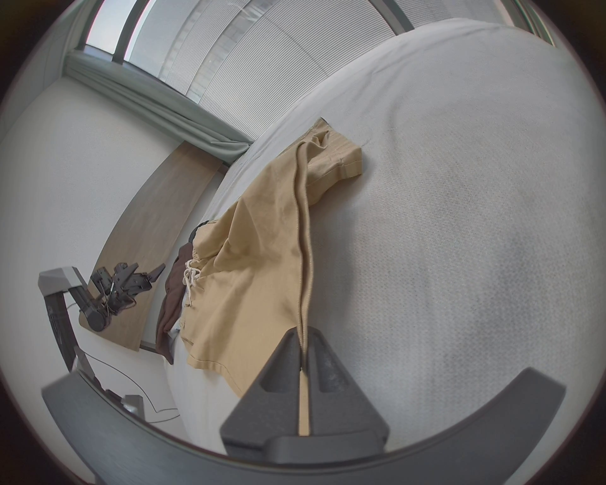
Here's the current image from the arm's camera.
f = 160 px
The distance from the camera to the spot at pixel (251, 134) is 112.6 centimetres.
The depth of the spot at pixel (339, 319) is 10.0 centimetres.
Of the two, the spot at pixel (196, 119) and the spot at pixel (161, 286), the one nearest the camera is the spot at pixel (161, 286).
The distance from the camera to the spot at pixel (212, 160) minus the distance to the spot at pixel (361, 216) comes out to 105.3 centimetres.
